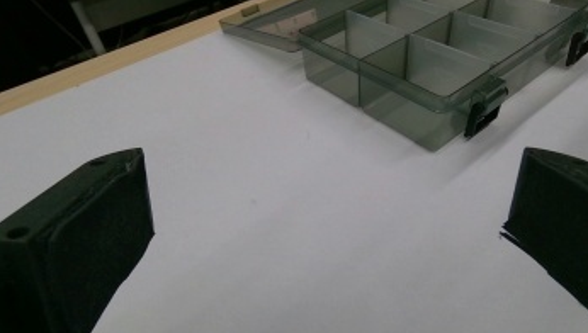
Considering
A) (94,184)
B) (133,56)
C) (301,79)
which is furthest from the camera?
(133,56)

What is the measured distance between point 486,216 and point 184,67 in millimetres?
277

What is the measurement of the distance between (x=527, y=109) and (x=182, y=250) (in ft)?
0.769

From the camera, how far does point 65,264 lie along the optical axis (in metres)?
0.063

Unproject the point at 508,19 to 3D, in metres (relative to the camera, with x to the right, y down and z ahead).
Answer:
(0.170, -0.116, 0.283)

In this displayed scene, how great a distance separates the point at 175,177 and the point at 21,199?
100mm

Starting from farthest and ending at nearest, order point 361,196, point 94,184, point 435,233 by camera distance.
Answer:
point 361,196
point 435,233
point 94,184

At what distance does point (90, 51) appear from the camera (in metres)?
1.582

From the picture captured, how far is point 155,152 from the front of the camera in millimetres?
257

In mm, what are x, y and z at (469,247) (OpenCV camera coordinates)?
(85, 39, 175)

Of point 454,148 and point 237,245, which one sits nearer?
point 237,245

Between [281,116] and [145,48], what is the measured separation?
245 mm

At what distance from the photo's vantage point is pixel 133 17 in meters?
1.514

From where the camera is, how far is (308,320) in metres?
0.160

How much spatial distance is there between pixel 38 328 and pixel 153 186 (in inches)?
6.98

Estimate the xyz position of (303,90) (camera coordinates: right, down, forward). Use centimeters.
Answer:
(0.7, -5.9, 28.9)

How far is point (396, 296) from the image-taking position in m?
0.163

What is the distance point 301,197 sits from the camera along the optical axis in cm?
21.0

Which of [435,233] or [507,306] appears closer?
[507,306]

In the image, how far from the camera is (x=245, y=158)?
24.0 cm

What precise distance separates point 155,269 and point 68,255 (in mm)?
135

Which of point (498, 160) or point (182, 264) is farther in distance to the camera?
point (498, 160)

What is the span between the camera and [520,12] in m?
0.273
